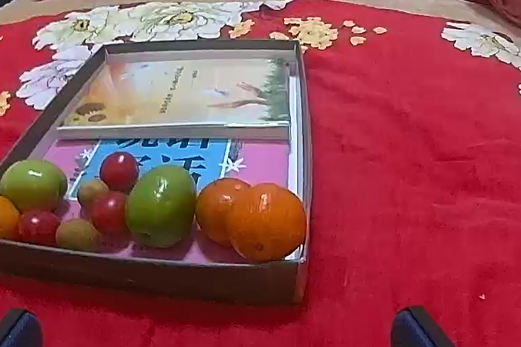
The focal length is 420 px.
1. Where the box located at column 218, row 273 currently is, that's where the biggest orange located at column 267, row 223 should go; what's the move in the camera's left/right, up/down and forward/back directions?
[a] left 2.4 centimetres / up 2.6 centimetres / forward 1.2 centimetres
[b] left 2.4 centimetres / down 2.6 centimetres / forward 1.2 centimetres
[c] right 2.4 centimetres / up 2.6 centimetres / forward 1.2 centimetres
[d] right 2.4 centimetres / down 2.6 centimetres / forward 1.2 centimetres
[b] left 2.4 centimetres / down 2.6 centimetres / forward 1.2 centimetres
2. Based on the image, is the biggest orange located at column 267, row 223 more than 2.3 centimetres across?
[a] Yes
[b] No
[a] Yes
